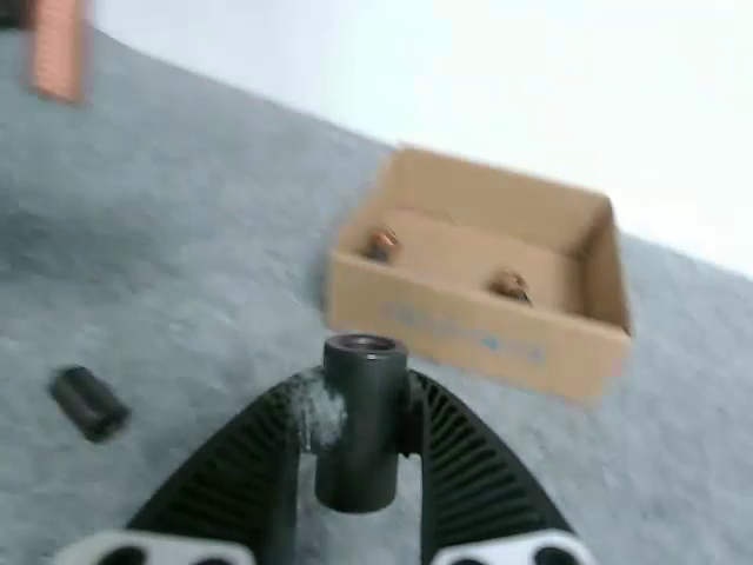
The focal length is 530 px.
If I tell you to grab whichever is farther left in the image, which do you take, the black sleeve at <360, 460> or the loose sleeve at <88, 403>?
A: the black sleeve B: the loose sleeve
-> B
Filling the blank in 'the black sleeve at <360, 460> is to the ___ of the loose sleeve at <88, 403>', which word makes it false, right or left?
A: left B: right
-> A
